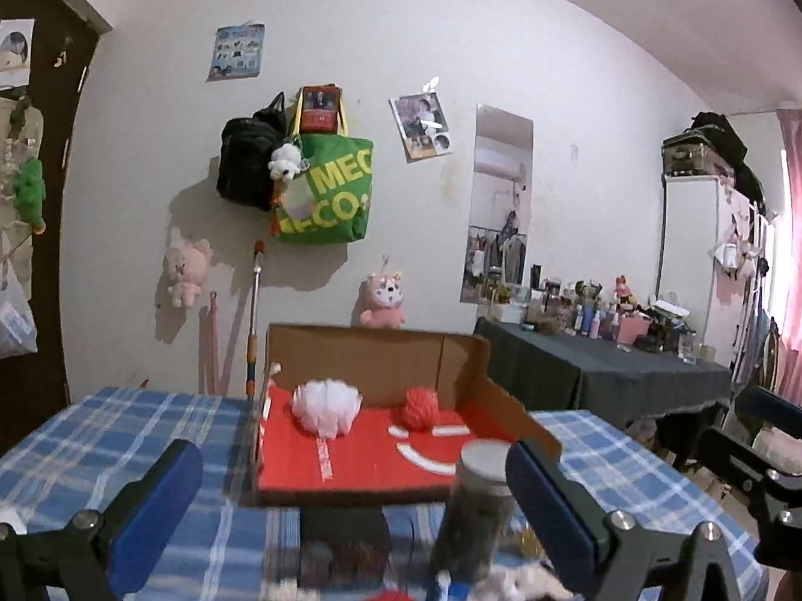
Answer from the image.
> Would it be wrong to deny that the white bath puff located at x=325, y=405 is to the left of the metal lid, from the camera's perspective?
yes
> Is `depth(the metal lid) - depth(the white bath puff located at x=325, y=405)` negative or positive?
negative
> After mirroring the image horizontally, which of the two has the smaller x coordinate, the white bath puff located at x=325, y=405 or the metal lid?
the metal lid
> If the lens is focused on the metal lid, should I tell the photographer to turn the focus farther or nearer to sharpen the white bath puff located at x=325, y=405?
farther
